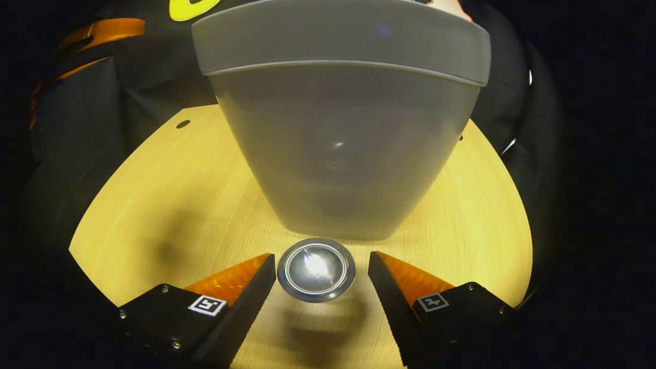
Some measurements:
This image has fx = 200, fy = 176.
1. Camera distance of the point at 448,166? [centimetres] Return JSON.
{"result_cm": 36.2}
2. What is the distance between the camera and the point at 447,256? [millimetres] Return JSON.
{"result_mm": 229}
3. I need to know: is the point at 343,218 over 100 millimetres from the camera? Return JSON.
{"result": true}
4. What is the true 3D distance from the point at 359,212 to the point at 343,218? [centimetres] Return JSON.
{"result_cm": 2.3}
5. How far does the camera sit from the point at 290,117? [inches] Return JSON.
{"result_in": 4.0}
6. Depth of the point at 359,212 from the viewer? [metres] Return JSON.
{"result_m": 0.183}
